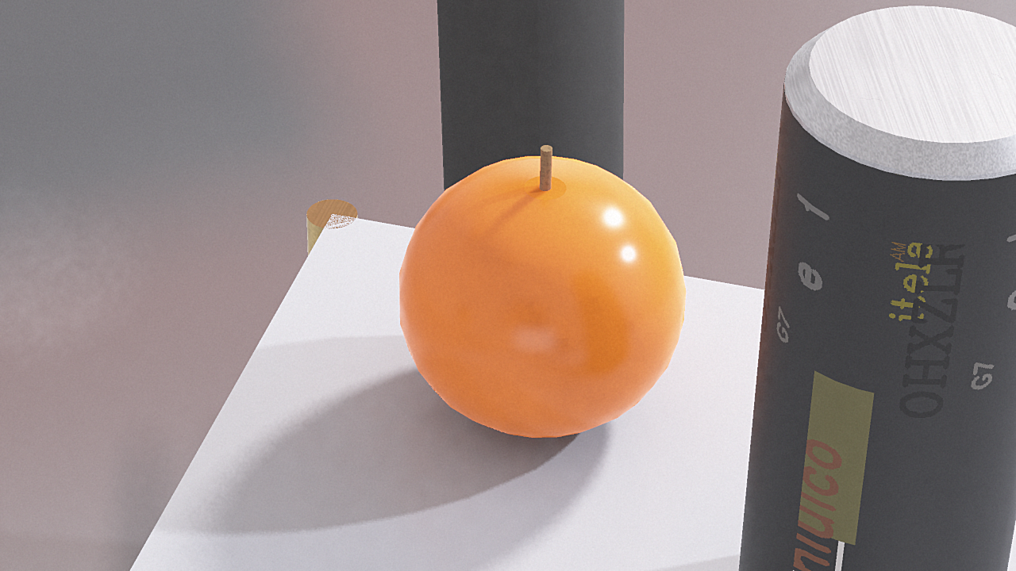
Question: Any idea how far the spot at pixel column 852, row 55 is from the spot at pixel column 796, row 377 (inches)?
Answer: 2.4

Question: Distance of the spot at pixel column 852, row 55 from the lens (inches)?
Answer: 19.3

Question: which is deeper the spot at pixel column 817, row 23 or the spot at pixel column 796, row 377
Answer: spot at pixel column 817, row 23

